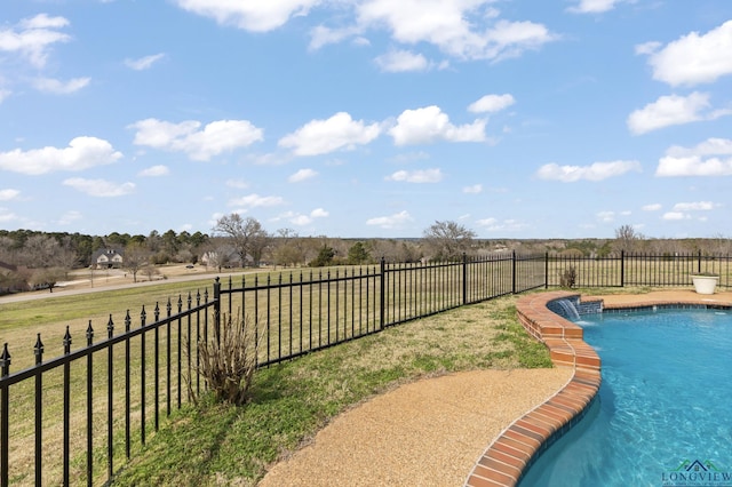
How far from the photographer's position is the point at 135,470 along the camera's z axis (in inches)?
115

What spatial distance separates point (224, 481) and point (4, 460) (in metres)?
1.29

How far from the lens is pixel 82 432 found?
392 cm

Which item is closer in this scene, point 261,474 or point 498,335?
point 261,474

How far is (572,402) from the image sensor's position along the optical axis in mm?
4184

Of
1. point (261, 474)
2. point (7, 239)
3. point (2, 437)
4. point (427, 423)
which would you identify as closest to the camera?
point (2, 437)

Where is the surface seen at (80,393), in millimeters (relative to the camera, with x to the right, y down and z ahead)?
(-3920, 2066, 5344)

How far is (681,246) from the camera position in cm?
3297

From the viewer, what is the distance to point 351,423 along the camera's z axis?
3.71 m

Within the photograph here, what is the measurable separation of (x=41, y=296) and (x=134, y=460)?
27461 mm

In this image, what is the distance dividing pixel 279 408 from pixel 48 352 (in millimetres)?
6811

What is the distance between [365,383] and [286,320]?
18.5 ft

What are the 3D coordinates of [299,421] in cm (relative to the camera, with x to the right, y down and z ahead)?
(-63, 169, 369)

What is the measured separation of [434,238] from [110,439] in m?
35.8

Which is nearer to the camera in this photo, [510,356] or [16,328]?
[510,356]

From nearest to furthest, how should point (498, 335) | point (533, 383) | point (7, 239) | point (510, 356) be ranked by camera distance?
1. point (533, 383)
2. point (510, 356)
3. point (498, 335)
4. point (7, 239)

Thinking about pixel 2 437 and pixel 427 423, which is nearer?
pixel 2 437

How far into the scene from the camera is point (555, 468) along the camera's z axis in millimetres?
3451

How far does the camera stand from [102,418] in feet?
13.8

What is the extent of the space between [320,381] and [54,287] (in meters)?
43.9

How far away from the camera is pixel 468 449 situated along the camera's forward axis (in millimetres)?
3219

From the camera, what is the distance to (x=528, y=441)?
3344 mm

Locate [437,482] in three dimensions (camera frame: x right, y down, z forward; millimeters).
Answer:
(510, 1708, 2773)
